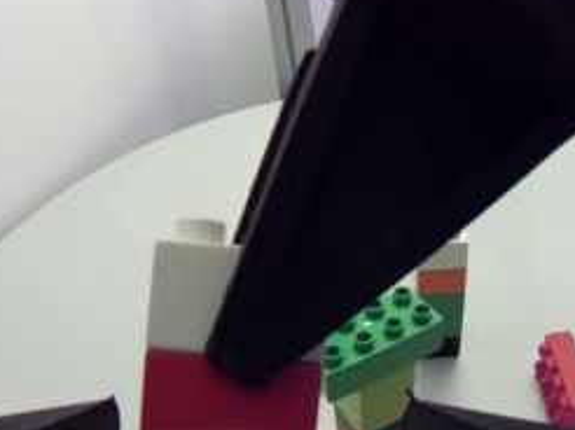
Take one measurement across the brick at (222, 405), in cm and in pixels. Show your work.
Real size ≈ 3.1 cm
Endpoints: (143, 399), (316, 413)
Apparent size = √((316 − 143)² + (413 − 399)²) = 174 px
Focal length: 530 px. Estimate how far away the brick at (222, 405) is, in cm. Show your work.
Depth = focal length × real size ÷ apparent size = 530 × 3.1 ÷ 174 = 9.4 cm
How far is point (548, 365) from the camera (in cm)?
29.4
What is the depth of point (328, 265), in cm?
8.4
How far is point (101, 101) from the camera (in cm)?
77.0
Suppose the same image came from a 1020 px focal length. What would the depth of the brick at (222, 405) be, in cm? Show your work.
Depth = focal length × real size ÷ apparent size = 1020 × 3.1 ÷ 174 = 18.2 cm
